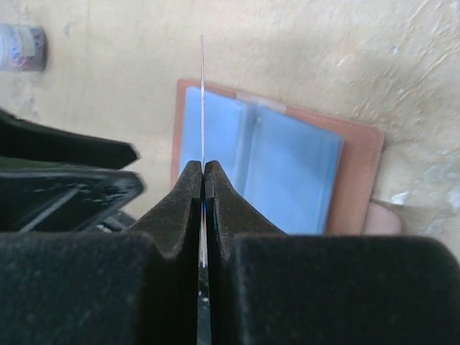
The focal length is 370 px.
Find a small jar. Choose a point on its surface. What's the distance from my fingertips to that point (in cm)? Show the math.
Where the fingertips would meet: pixel (203, 168), depth ~ 15.0 cm
Small jar: pixel (16, 47), depth ~ 43.8 cm
Ahead = object depth - fingertip depth = 43.8 - 15.0 = 28.8 cm
Right of the fingertips ~ -22.5 cm
Down from the fingertips ~ -11.2 cm
Total distance = sqrt(ahead**2 + right**2 + down**2) = sqrt(28.8**2 + (-22.5)**2 + (-11.2)**2) = 38.2 cm
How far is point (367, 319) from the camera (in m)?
0.030
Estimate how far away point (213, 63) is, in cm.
27.0
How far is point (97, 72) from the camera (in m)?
0.386
